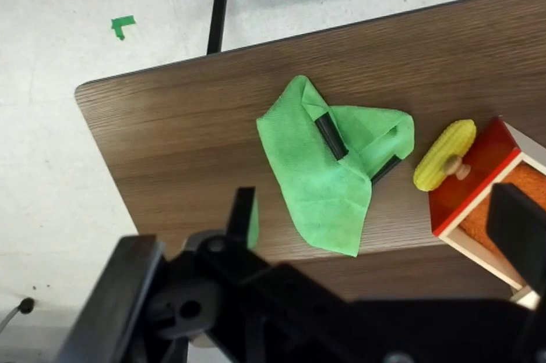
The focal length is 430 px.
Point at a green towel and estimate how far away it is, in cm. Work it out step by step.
Location: (326, 188)
Endpoints: (256, 125), (372, 186)
Size in pixels = sqrt((372 - 256)**2 + (186 - 125)**2) = 131 px
Actual size ~ 14.3 cm
Depth = focal length * actual size / size in pixels = 430 * 14.3 / 131 = 46.9 cm
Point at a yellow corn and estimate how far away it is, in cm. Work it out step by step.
Location: (448, 154)
Endpoints: (417, 188), (472, 120)
Size in pixels = sqrt((472 - 417)**2 + (188 - 120)**2) = 87 px
Actual size ~ 9.1 cm
Depth = focal length * actual size / size in pixels = 430 * 9.1 / 87 = 45.0 cm
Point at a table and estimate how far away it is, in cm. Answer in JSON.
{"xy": [180, 113], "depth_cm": 50.9}
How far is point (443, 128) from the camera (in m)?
0.46
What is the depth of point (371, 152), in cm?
45.7
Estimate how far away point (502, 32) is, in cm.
40.5
